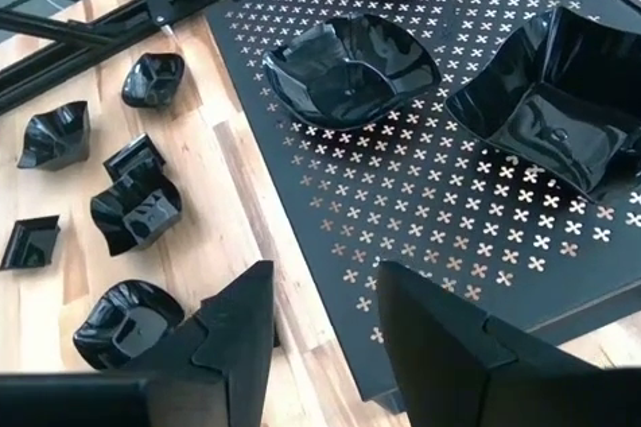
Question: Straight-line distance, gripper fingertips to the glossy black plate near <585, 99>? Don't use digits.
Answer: Twenty centimetres.

